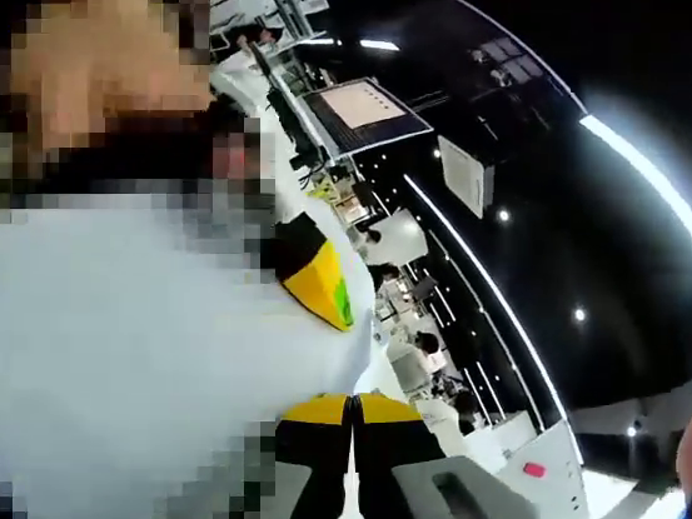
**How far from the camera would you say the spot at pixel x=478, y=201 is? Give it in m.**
The depth is 3.147 m.

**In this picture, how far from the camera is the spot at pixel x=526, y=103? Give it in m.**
Somewhere near 0.464 m.

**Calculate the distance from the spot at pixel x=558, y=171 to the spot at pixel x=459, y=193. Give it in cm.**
Estimated: 174.3 cm.

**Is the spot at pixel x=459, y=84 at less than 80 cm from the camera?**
Yes

